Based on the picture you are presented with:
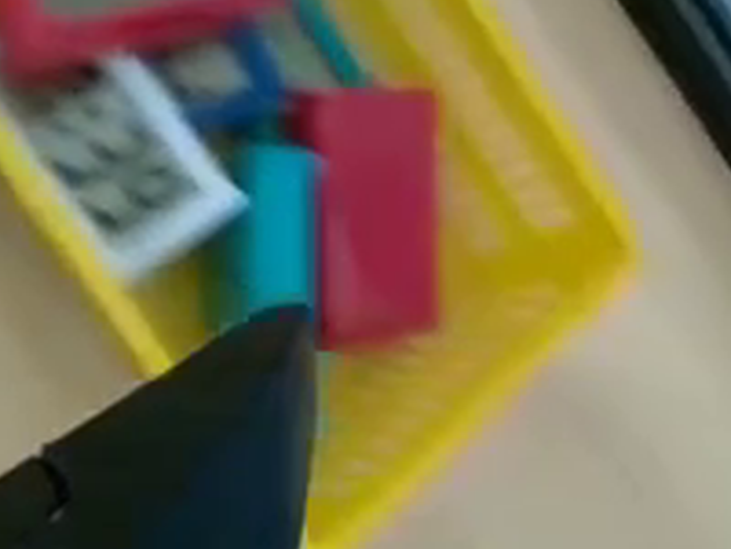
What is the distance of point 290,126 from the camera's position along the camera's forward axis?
11.20 inches

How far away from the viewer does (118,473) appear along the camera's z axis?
7.5 centimetres

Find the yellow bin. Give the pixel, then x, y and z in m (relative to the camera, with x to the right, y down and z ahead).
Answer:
[243, 129], at (-0.028, -0.035, 0.284)

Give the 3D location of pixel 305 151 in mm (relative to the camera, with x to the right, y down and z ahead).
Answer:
(-13, -28, 273)

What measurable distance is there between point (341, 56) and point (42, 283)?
91mm

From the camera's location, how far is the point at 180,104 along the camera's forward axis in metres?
0.272

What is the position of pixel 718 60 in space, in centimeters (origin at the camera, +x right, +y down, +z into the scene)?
(11.2, -6.8, 36.3)

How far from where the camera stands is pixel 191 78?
273 millimetres

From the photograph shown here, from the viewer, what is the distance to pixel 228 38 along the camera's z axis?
0.912 feet

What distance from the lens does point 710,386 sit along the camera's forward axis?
359mm

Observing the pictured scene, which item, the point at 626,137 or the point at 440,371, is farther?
the point at 626,137

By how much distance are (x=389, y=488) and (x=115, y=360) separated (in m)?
0.077

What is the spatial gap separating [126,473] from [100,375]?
0.214 m

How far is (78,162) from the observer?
256 mm

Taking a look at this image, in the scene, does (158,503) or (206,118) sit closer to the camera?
(158,503)

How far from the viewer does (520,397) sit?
331 millimetres

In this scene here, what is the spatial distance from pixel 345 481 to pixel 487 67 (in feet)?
0.335

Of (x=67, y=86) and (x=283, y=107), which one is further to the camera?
(x=283, y=107)
